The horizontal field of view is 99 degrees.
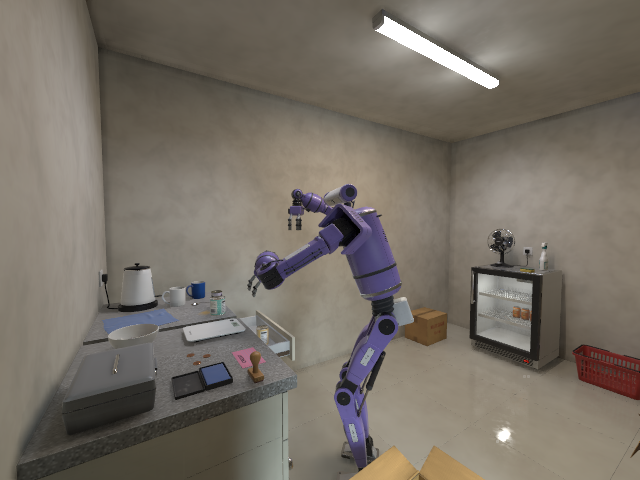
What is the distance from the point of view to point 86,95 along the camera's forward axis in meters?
1.28

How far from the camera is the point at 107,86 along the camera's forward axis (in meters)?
1.71

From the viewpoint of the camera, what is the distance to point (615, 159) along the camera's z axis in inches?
93.41

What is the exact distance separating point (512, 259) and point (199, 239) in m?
3.20

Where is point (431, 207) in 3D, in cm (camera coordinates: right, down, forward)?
(139.8, -40.7, 345.6)

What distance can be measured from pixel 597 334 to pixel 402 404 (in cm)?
199.8

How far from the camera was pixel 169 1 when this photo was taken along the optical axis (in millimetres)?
1341

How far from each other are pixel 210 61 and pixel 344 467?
8.490ft

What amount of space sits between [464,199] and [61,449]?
12.755ft

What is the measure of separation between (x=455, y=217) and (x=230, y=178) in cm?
288.2

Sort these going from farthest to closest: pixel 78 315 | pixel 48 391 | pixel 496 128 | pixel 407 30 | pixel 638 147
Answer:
pixel 496 128
pixel 638 147
pixel 407 30
pixel 78 315
pixel 48 391

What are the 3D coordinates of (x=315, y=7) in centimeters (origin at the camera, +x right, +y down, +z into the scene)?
(-2.3, -116.3, 137.8)

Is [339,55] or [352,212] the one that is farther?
[339,55]

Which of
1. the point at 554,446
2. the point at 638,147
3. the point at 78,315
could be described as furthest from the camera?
the point at 638,147

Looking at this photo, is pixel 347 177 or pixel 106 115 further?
pixel 347 177

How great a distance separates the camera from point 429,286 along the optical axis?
349.9 cm

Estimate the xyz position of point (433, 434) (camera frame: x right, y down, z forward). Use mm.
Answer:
(713, 1222, 1731)

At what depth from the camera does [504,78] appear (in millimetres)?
2043

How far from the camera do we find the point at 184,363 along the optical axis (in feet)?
2.88

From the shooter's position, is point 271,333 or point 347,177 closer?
point 271,333

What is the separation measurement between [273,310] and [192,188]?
1.17 m

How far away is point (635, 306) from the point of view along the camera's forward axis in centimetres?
229.9

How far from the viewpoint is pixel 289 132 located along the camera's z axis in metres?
2.38
